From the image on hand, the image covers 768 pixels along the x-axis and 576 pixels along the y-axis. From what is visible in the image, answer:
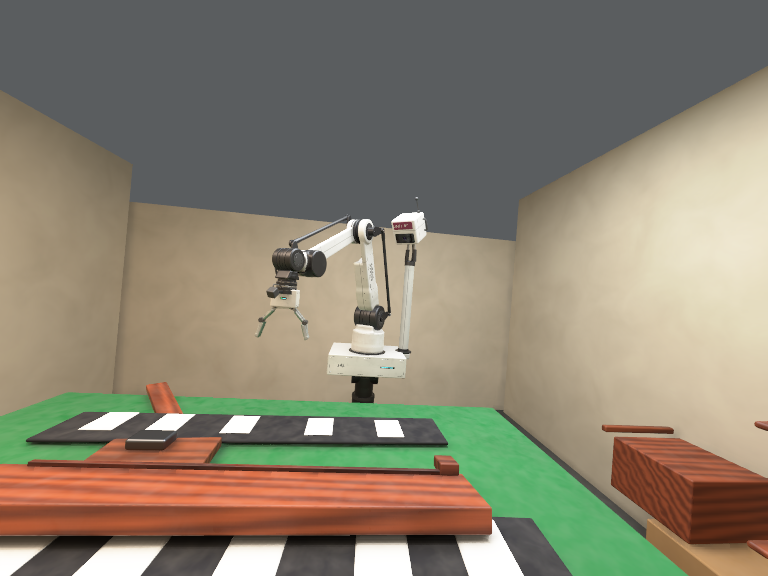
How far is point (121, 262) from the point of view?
269.2 centimetres

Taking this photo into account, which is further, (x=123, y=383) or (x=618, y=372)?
(x=123, y=383)

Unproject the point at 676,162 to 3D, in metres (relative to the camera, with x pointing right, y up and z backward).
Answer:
(1.644, 0.705, -1.592)

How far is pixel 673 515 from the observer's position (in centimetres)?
111.7

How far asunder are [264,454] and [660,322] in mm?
2092

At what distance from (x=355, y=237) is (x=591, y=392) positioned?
79.65 inches

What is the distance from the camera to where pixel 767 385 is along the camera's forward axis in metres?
1.180

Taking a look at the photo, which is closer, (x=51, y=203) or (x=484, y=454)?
(x=484, y=454)

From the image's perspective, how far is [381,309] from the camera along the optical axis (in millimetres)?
1460

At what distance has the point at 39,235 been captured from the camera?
6.499ft

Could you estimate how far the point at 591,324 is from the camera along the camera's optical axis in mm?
2068

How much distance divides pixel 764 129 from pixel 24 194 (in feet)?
13.470

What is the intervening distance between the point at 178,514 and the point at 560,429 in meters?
2.626

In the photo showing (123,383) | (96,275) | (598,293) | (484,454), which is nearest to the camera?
(484,454)

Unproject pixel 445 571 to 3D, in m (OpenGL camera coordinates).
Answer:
(0.108, -0.500, -0.499)

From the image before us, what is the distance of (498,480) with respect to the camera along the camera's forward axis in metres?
0.788

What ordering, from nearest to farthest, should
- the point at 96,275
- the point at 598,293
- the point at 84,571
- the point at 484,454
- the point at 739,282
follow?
the point at 84,571 → the point at 484,454 → the point at 739,282 → the point at 598,293 → the point at 96,275

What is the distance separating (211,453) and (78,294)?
8.380 feet

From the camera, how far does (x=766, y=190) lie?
1.229 meters

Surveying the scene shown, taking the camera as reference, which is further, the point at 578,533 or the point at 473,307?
the point at 473,307

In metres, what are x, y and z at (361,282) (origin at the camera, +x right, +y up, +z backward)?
(-0.109, 0.027, -1.375)

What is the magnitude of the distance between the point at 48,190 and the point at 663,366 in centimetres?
412.3

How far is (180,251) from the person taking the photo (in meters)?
2.821
